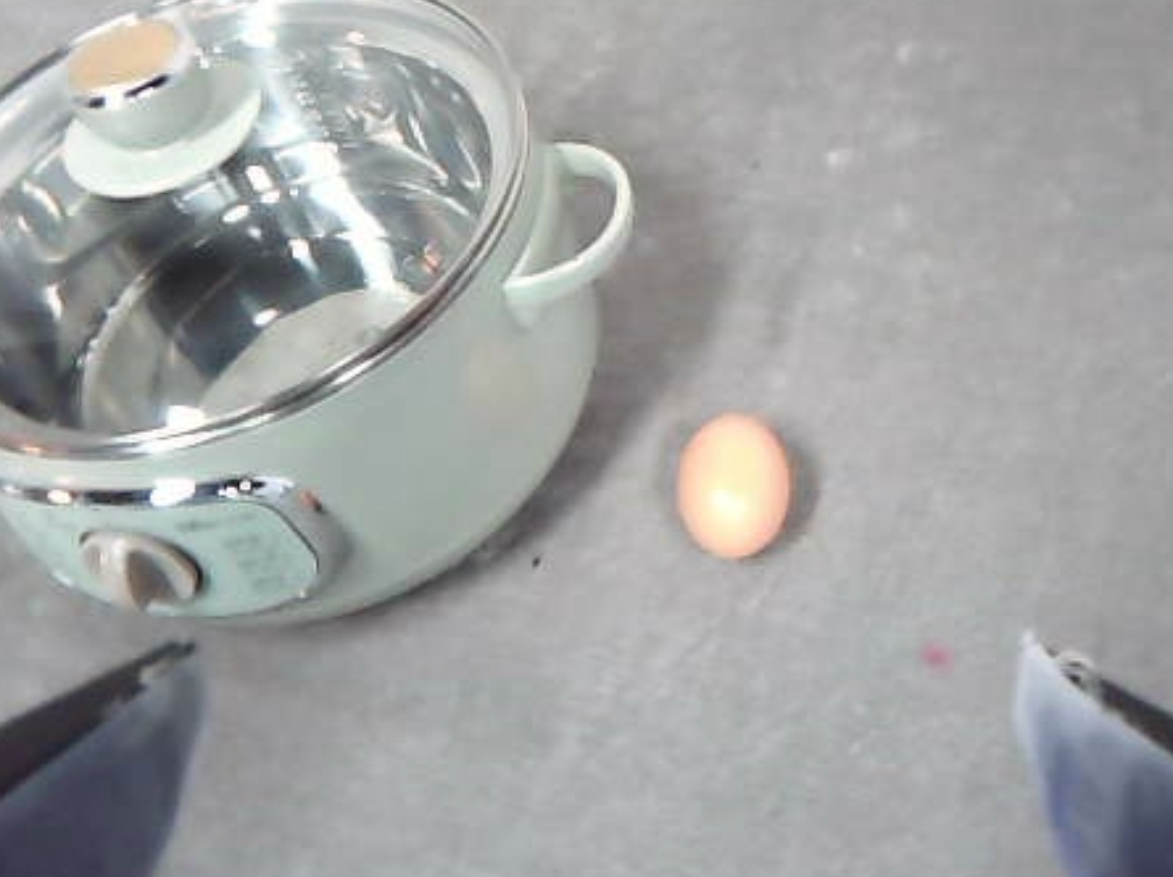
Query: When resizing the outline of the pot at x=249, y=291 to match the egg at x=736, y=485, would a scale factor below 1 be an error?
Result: no
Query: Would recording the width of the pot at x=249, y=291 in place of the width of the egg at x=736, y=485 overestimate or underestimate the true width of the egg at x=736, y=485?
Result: overestimate
